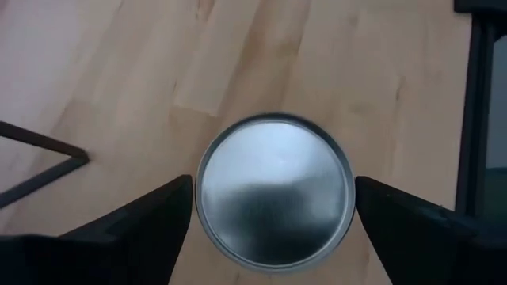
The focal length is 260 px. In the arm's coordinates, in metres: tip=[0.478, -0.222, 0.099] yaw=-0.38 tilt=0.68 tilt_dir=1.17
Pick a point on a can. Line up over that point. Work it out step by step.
Can: pixel (272, 190)
Going straight down, the gripper lands at: (278, 189)
Gap right in the picture ≈ -0.002 m
Gap up in the picture ≈ 0.000 m
Picture right, in the arm's axes = (cos(yaw), sin(yaw)) = (cos(-0.38), sin(-0.38)) = (0.929, -0.371)
Picture up, in the arm's axes = (-sin(yaw), cos(yaw)) = (0.371, 0.929)
Move = gap right × picture right + gap up × picture up = -0.002 × (0.929, -0.371) + 0.000 × (0.371, 0.929) = (-0.002, 0.001) m
Target = tip + move = (0.478, -0.222) + (-0.002, 0.001) = (0.476, -0.221) m
Distance to move = √((-0.002)² + 0.001²) = 0.002 m
Lined up already (within 0.02 m)? 0.002 < 0.02, so yes
